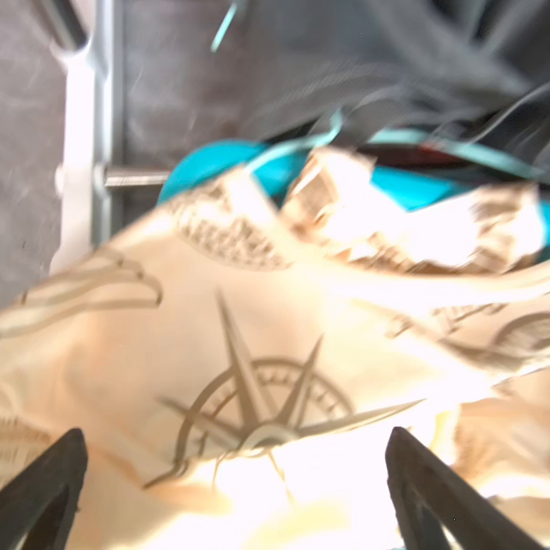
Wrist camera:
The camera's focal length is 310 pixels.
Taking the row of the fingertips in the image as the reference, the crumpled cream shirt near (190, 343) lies above it.
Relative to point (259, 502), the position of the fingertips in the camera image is higher.
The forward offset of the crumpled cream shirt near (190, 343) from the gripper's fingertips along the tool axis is 3 cm.
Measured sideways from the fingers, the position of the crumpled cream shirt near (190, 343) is 2 cm to the left.
